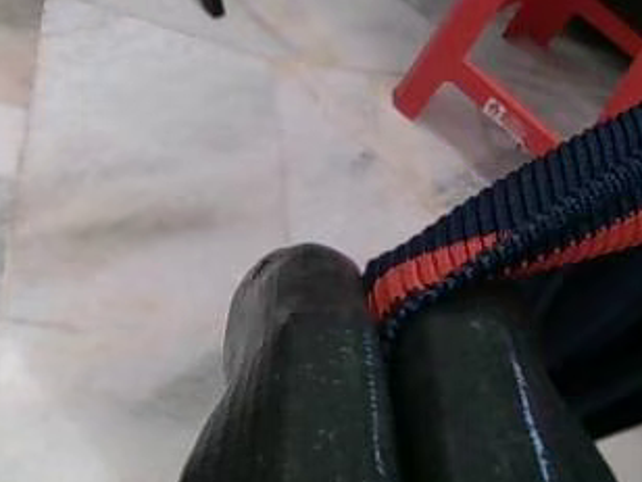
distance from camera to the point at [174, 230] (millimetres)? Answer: 971 mm.
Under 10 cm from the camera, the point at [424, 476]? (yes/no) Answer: Yes.
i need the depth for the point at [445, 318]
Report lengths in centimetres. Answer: 7 cm.
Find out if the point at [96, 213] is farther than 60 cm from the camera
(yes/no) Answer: Yes.
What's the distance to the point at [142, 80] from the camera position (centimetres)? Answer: 109 cm.
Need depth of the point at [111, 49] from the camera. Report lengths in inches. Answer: 44 in.
